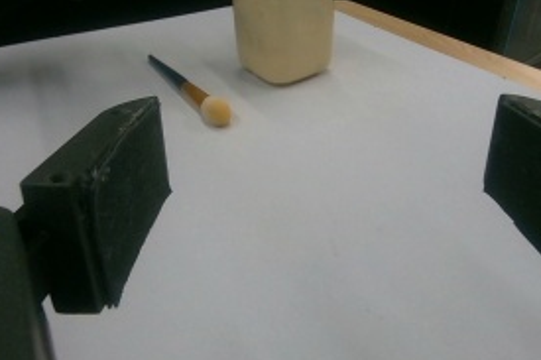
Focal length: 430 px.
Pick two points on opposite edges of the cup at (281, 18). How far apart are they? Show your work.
True span ≈ 9.8 cm
Edge pixels: (235, 18), (333, 18)
Span in pixels = 333 - 235 = 98 px
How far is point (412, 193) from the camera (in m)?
0.300
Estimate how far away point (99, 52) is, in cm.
52.7
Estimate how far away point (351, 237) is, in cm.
26.6
